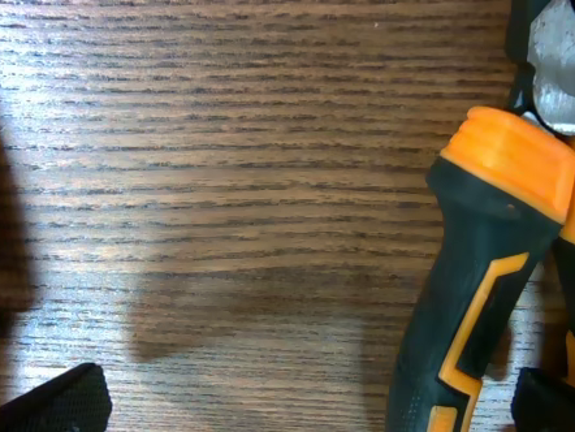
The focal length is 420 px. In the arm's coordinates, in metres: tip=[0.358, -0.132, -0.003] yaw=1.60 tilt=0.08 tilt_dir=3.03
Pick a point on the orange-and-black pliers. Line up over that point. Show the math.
Orange-and-black pliers: pixel (566, 173)
Spot straight below the gripper: (311, 365)
Gap right in the picture ≈ 0.041 m
Gap up in the picture ≈ 0.052 m
Picture right, in the arm's axes = (cos(yaw), sin(yaw)) = (cos(1.60), sin(1.60)) = (-0.029, 1.000)
Picture up, in the arm's axes = (-sin(yaw), cos(yaw)) = (-1.000, -0.029)
Move = gap right × picture right + gap up × picture up = 0.041 × (-0.029, 1.000) + 0.052 × (-1.000, -0.029) = (-0.053, 0.039) m
New position = tip + move = (0.358, -0.132) + (-0.053, 0.039) = (0.305, -0.093) m
Distance to move = √((-0.053)² + 0.039²) = 0.066 m
Lined up already (within 0.02 m)? 0.066 ≥ 0.02, so no
